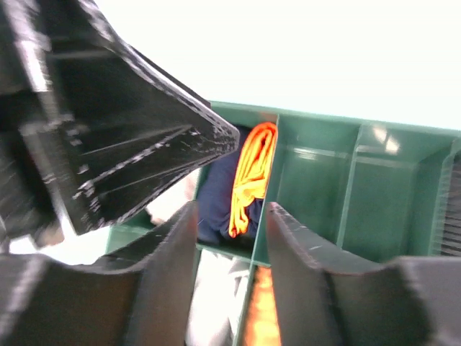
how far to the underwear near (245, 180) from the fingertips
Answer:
Around 9.5 cm to the underwear near (245, 180).
